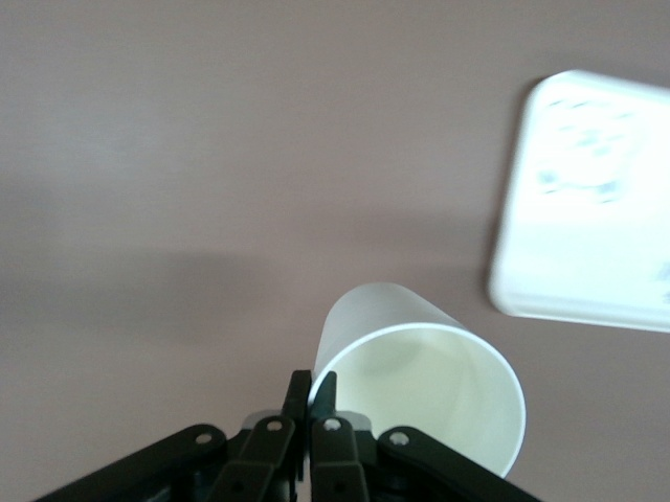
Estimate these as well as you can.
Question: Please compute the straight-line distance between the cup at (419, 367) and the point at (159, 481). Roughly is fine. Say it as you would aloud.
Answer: Fifteen centimetres

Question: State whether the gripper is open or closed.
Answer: The gripper is closed or very nearly closed, with its fingers close together.

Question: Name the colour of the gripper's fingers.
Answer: Black

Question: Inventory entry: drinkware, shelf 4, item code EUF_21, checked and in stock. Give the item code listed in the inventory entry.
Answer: EUF_21

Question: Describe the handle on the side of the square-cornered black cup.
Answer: The cup is actually white and round, and no handle is visible on it.

